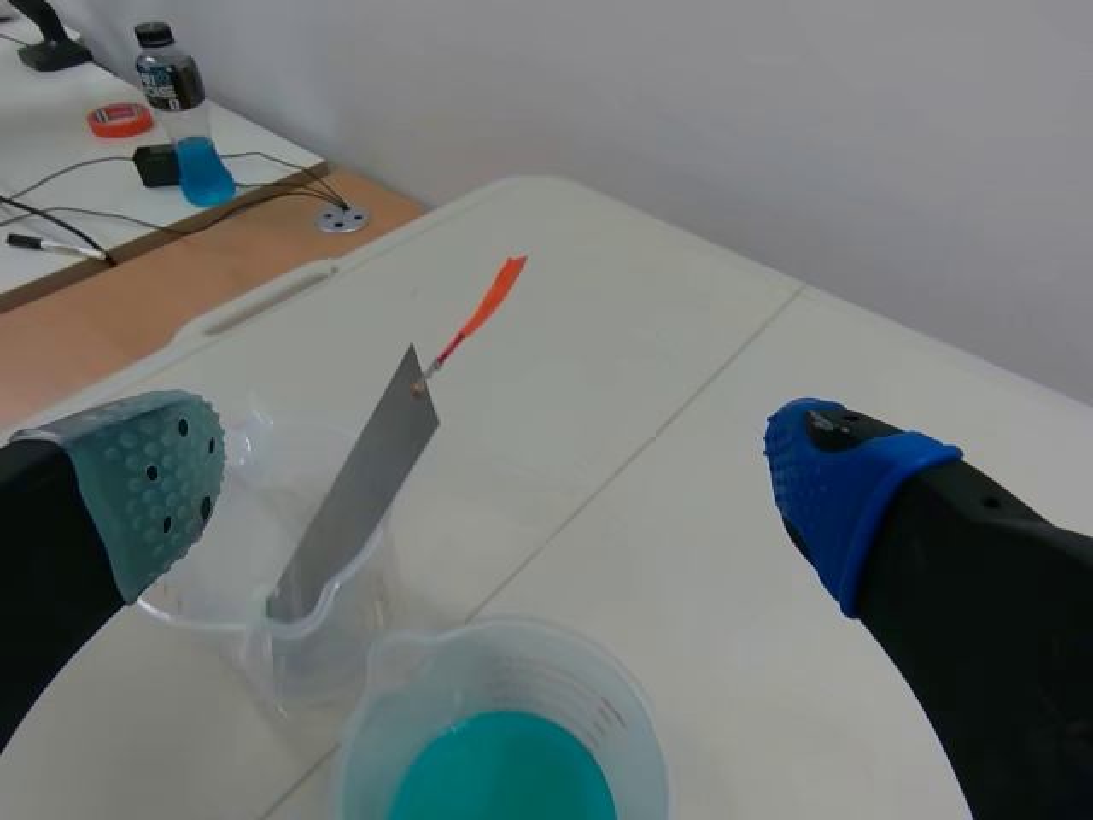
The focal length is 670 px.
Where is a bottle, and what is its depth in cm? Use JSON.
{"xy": [168, 72], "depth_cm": 79.9}
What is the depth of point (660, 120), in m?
0.649
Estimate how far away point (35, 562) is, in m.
0.079
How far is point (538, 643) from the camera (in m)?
0.228
